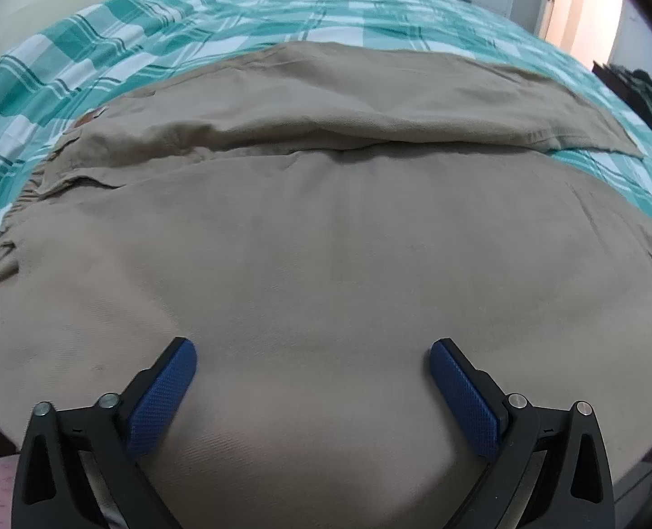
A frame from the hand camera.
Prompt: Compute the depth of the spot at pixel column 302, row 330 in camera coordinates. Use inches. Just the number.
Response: 4.1

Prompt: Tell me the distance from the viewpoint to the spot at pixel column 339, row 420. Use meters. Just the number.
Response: 0.087

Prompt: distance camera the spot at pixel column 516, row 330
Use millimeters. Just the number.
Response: 99

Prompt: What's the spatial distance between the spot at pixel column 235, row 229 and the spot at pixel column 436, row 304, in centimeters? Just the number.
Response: 9.9

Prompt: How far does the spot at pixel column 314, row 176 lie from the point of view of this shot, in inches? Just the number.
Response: 6.0

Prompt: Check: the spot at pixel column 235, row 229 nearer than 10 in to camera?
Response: Yes

